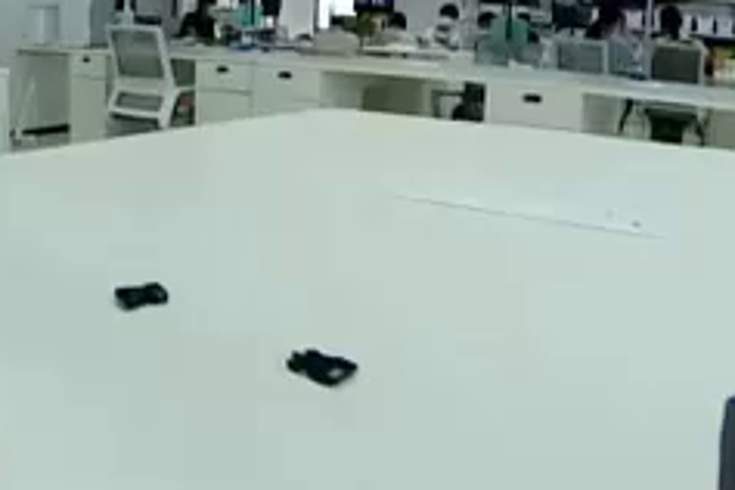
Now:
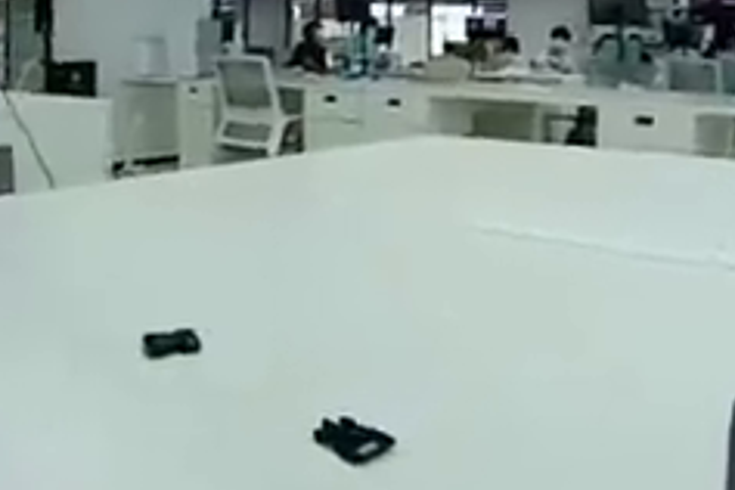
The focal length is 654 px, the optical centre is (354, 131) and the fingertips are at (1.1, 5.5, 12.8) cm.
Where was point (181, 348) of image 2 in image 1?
[150, 300]
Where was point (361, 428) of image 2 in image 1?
[335, 360]
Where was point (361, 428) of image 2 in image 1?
[335, 360]
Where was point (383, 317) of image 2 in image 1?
[326, 273]
